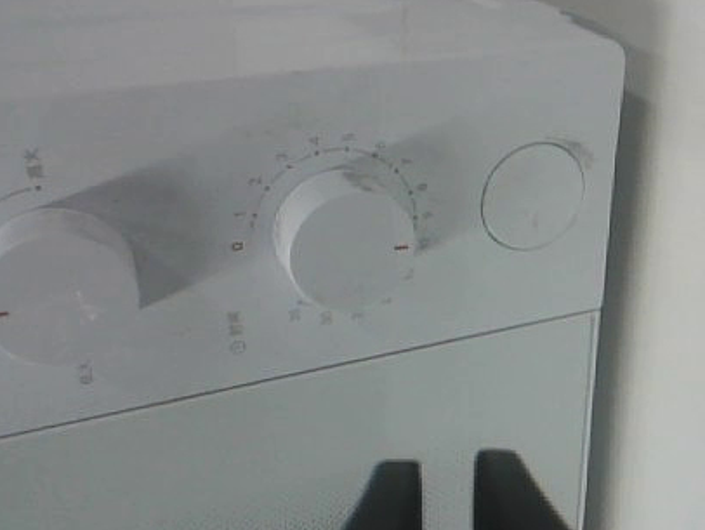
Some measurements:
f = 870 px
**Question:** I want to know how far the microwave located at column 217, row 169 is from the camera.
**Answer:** ~23.2 centimetres

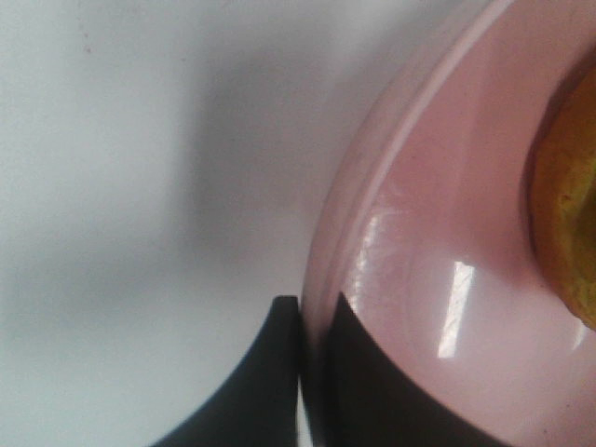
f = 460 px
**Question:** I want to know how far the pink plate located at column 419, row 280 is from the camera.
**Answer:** ~13.6 centimetres

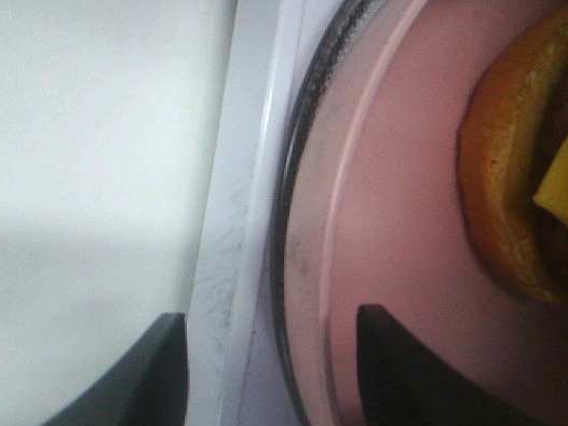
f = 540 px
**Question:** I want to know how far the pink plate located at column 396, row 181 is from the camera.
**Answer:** ~18.7 centimetres

